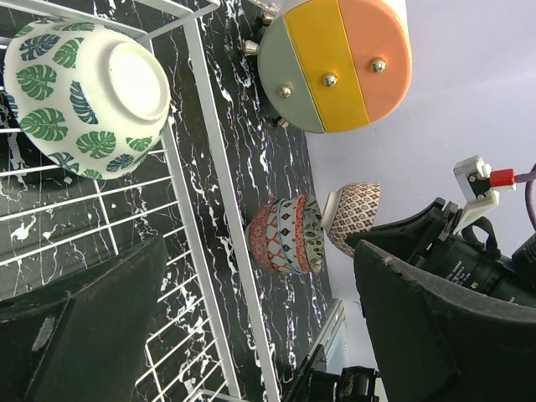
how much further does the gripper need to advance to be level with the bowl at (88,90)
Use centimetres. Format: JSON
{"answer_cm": 10.2}

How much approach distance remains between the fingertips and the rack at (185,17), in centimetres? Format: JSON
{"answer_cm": 21.3}

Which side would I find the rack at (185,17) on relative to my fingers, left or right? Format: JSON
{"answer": "left"}

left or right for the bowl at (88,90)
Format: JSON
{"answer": "left"}

